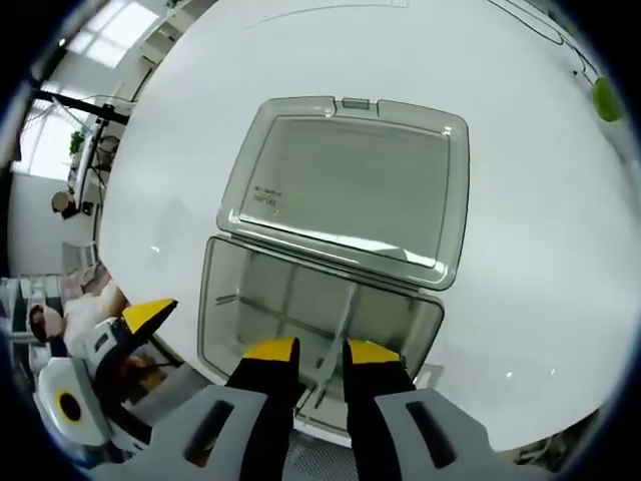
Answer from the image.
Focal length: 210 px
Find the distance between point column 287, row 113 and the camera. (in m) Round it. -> approx. 0.15 meters
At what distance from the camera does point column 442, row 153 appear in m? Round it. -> approx. 0.11 meters
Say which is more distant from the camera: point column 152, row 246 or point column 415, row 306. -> point column 152, row 246
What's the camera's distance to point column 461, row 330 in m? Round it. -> approx. 0.13 meters
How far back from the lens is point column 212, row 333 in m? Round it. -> approx. 0.16 meters
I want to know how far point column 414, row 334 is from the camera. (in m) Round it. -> approx. 0.14 meters
